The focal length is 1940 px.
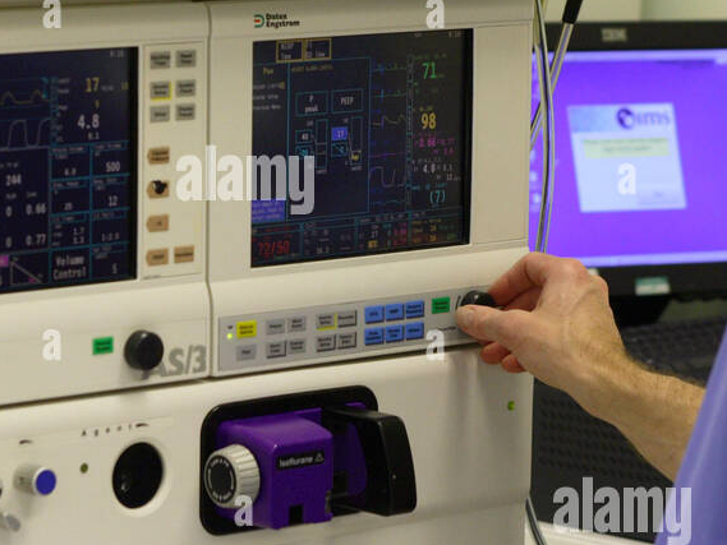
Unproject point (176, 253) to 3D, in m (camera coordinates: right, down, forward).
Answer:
(-0.13, -0.01, 1.30)

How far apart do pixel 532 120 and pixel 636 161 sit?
4.90 feet

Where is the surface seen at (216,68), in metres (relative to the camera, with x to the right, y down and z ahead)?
(-0.10, -0.14, 1.31)

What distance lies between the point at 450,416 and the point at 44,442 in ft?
1.16

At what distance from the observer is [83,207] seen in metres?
1.26

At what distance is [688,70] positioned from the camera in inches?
122

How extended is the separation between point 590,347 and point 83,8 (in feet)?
1.56

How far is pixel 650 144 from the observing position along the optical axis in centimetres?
303

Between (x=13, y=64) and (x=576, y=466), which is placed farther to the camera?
(x=576, y=466)

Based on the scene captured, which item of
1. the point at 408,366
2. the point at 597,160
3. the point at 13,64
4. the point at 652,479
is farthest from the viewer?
the point at 597,160

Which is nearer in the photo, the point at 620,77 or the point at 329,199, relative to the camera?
the point at 329,199

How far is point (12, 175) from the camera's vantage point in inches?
48.0

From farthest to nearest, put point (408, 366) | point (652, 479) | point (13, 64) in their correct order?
point (652, 479) → point (408, 366) → point (13, 64)

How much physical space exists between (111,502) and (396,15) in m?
0.41

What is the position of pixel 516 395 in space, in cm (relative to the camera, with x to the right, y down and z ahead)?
(12, 9, 151)

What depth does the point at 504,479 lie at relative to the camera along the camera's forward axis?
151 cm

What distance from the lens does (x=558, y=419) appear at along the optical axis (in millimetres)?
2527

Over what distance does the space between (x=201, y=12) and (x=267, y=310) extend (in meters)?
0.21

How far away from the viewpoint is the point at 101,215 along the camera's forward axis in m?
1.26

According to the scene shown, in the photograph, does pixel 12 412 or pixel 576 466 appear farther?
pixel 576 466

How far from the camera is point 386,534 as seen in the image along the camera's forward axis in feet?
4.73

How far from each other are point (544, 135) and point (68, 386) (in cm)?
46

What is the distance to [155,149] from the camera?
1.28 meters
